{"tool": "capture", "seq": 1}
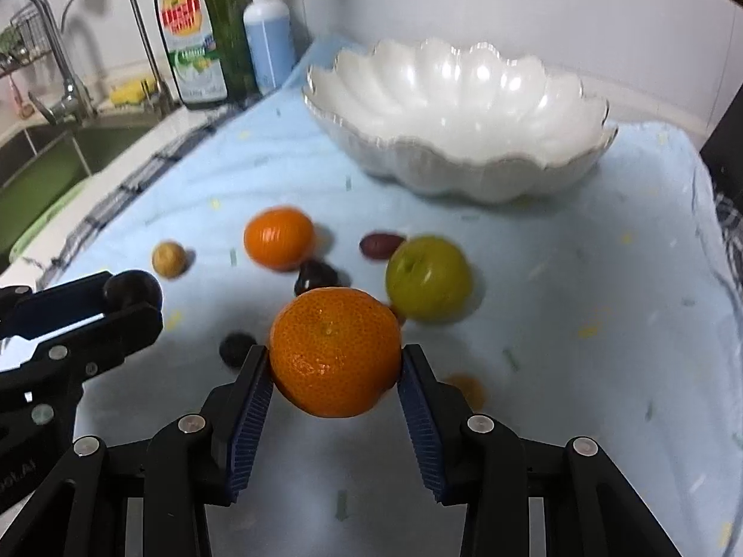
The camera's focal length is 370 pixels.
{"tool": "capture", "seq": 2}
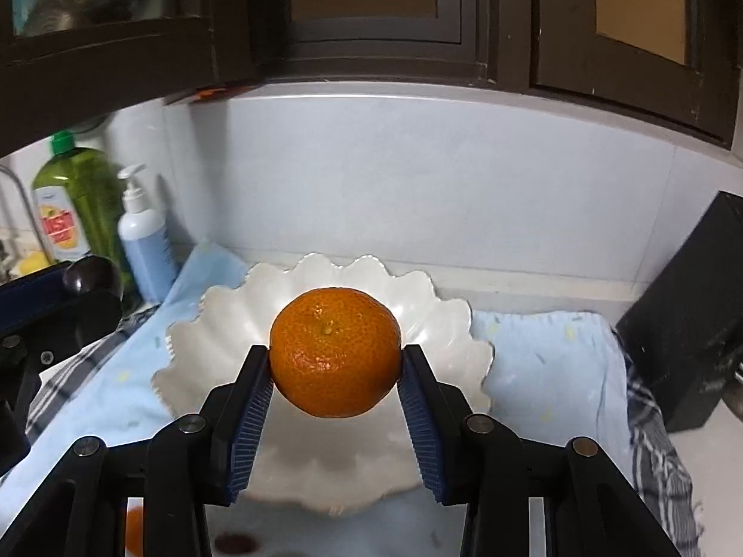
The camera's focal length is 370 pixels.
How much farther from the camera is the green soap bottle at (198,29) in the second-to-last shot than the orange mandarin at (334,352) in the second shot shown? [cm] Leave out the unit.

26.9

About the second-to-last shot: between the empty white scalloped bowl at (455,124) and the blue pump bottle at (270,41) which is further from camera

blue pump bottle

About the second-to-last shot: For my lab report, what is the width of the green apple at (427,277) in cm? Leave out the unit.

4.7

